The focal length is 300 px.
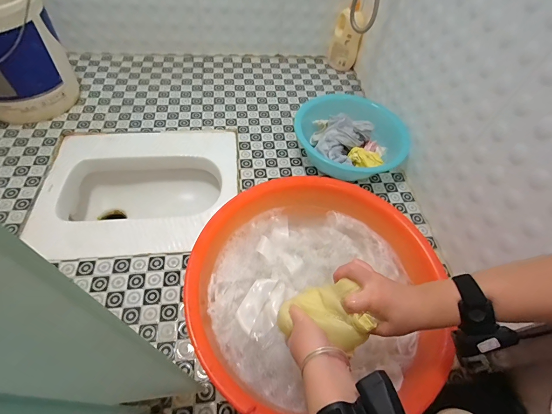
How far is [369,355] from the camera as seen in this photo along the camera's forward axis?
1.758 ft

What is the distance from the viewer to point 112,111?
95.3 cm

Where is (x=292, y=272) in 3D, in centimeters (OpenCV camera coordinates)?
(3.3, 13.5, 61.1)

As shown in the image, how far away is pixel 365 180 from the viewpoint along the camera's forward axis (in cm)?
87.0

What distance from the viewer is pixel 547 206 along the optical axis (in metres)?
0.487

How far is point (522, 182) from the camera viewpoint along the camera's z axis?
526 millimetres

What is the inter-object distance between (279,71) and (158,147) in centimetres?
55.2

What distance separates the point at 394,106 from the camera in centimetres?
90.8

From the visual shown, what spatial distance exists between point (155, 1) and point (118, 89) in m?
0.310

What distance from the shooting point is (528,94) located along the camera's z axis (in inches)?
19.75

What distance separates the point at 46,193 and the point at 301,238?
25.88 inches

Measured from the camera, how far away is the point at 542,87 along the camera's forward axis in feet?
1.569

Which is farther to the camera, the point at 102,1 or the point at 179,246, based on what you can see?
the point at 102,1

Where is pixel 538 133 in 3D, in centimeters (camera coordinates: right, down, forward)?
(43.7, -12.2, 49.7)

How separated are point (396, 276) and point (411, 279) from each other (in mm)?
31

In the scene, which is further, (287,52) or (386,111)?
(287,52)

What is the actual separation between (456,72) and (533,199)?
1.050 feet

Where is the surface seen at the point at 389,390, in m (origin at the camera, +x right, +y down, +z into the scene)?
(0.117, 0.190, 0.308)

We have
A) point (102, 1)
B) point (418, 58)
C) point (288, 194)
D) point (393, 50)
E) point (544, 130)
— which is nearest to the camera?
point (544, 130)

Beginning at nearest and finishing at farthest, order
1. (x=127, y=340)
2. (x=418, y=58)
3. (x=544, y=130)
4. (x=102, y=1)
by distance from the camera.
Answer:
(x=544, y=130) < (x=127, y=340) < (x=418, y=58) < (x=102, y=1)

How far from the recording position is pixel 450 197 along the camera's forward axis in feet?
2.303

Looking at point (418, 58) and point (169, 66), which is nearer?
point (418, 58)

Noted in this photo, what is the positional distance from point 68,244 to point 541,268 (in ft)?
2.820
